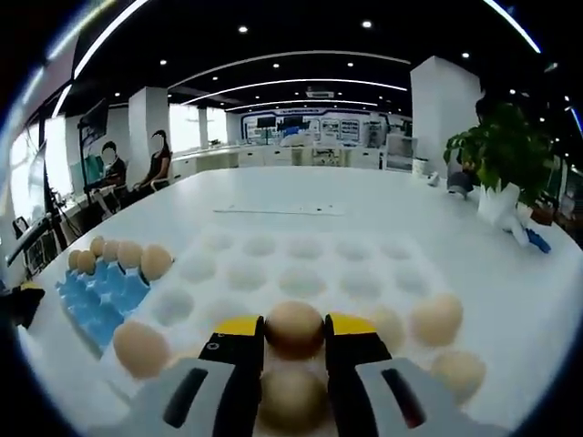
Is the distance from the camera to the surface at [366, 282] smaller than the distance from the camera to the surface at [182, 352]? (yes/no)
No
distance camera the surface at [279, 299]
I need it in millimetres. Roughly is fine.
Its depth is about 149 millimeters.
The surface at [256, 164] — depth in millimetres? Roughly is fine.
Close to 2623 millimeters.
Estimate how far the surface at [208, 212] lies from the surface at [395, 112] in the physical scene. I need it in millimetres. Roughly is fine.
My estimate is 7249 millimeters.
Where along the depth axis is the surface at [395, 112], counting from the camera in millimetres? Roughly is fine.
5188 millimeters, roughly.
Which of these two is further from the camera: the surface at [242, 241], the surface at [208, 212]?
The surface at [208, 212], it's more distant.
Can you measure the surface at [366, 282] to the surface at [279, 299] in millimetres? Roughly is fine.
Around 79 millimeters.
